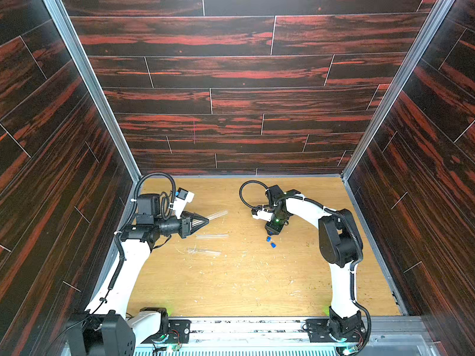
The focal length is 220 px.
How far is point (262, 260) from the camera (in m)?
0.915
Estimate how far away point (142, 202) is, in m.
0.601
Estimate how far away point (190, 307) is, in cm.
80.7
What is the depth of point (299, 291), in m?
0.839
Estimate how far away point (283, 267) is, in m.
0.893
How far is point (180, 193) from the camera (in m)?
0.659
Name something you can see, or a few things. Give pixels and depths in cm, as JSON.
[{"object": "aluminium front rail", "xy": [221, 336], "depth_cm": 75.1}]
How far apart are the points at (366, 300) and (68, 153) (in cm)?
119.2
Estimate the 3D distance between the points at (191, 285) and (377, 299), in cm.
70.9
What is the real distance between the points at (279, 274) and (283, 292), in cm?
7.0
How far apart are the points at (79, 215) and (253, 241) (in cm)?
69.6
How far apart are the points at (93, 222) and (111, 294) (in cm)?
55.9
